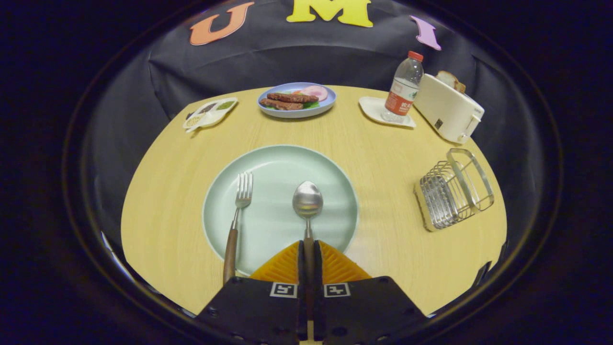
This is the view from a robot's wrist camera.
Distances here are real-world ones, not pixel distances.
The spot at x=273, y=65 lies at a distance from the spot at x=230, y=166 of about 536 mm.
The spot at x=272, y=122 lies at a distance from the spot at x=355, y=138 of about 183 mm.
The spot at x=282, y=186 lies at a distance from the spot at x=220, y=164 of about 139 mm.
